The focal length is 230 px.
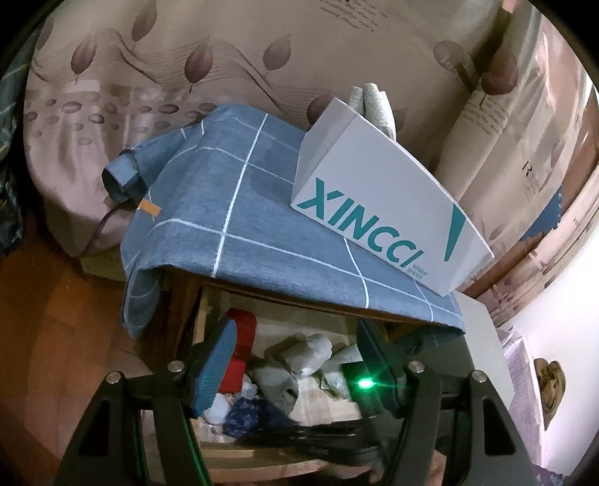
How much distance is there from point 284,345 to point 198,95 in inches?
20.38

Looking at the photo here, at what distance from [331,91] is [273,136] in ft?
0.65

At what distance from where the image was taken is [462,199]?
1.567ft

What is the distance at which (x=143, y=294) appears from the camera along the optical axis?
17.6cm

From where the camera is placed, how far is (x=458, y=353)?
0.35 metres

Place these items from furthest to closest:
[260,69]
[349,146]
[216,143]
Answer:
[260,69]
[216,143]
[349,146]

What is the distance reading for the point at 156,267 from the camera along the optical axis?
124mm

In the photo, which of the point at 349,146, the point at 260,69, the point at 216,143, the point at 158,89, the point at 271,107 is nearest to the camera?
the point at 349,146

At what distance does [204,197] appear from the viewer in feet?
0.56

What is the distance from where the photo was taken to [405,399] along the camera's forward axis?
0.06 m

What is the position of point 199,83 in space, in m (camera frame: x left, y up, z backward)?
(0.191, 0.347, -0.330)

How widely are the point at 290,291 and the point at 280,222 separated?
0.231 feet

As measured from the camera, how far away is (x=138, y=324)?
0.800 feet

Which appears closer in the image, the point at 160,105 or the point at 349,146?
the point at 349,146

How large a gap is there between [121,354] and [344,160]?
1.947 feet

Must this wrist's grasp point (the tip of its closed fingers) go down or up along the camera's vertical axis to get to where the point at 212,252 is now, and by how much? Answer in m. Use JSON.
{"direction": "up", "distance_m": 0.038}

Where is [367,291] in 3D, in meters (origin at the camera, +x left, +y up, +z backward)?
(-0.065, -0.030, -0.197)

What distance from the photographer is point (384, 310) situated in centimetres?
19.9

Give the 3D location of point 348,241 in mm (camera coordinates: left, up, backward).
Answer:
(-60, 18, -251)

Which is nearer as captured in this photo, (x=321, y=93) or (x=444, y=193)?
(x=444, y=193)

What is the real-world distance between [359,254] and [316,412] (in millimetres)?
281

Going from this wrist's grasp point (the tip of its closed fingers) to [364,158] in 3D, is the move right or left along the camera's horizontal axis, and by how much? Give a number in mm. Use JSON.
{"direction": "right", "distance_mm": 62}

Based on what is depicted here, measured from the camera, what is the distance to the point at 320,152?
208mm

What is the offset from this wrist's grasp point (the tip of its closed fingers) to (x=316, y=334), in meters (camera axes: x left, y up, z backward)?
(-0.038, -0.101, -0.261)

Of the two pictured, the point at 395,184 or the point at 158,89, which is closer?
the point at 395,184

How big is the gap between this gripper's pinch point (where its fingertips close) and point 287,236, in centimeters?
8.2

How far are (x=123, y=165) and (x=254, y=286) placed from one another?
14.64 inches
